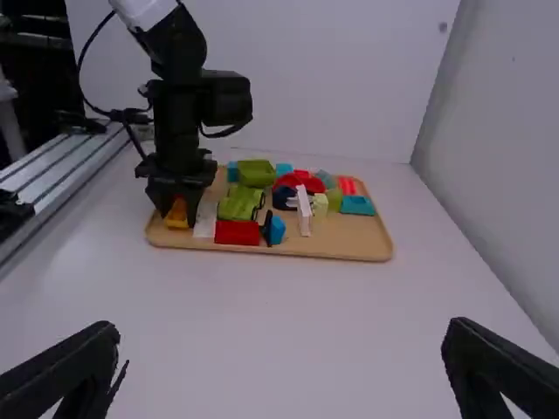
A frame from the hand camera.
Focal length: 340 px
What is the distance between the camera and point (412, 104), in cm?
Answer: 77.9 centimeters
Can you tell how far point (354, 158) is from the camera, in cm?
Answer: 84.8 centimeters
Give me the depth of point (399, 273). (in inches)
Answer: 19.5 inches
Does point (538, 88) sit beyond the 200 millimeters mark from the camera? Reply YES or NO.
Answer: YES
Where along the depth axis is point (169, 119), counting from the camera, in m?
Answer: 0.422 meters
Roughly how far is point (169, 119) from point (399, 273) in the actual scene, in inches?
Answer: 14.9 inches
